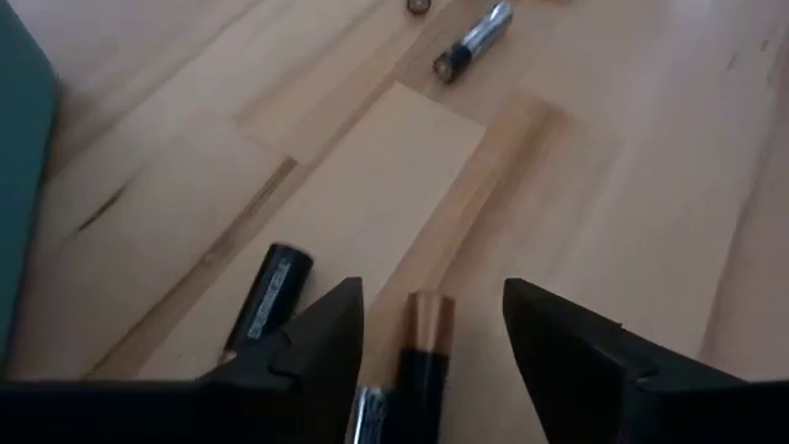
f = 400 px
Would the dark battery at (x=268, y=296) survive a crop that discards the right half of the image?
Yes

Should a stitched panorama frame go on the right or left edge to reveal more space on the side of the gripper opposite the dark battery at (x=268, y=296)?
Right

